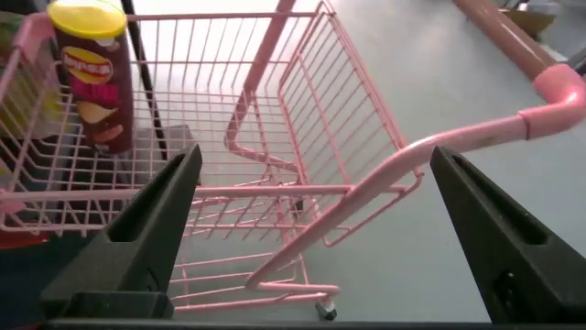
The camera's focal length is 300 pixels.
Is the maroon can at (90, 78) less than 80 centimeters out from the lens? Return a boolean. true
